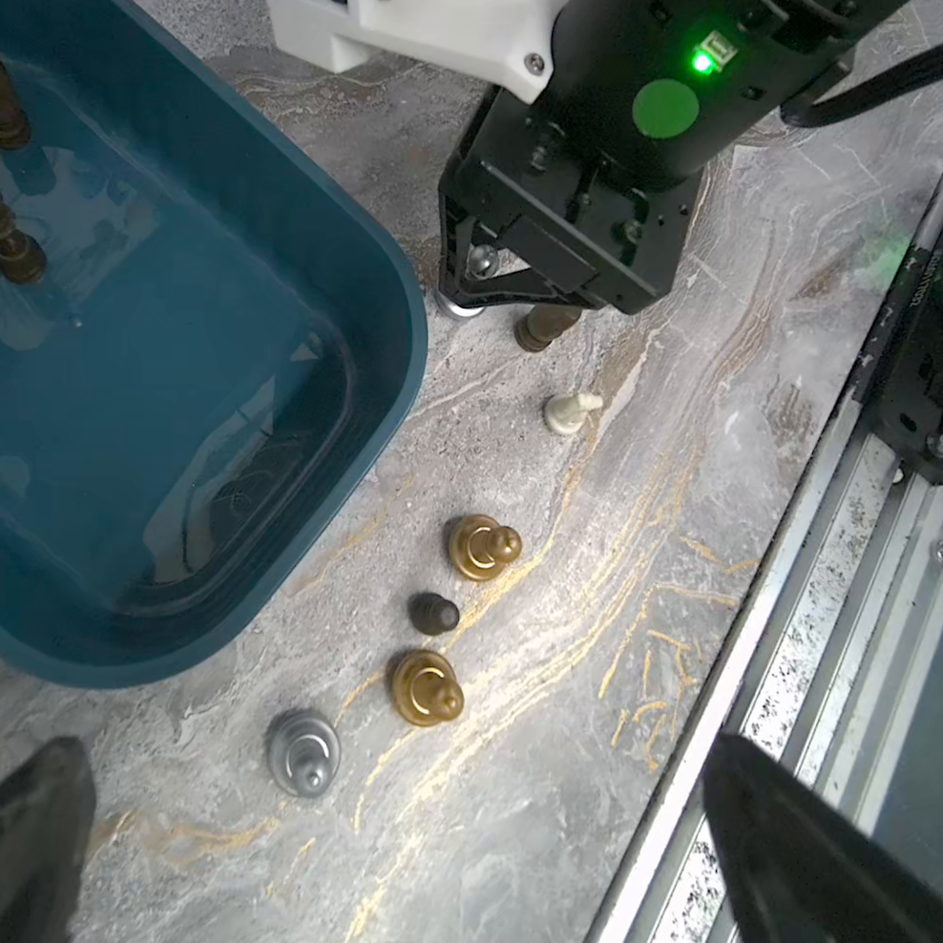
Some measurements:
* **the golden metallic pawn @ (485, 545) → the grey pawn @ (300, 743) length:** 9.2 centimeters.
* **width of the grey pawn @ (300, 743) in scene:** 2.5 centimeters.
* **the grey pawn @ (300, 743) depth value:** 22.3 centimeters.
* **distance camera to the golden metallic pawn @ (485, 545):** 23.6 centimeters.
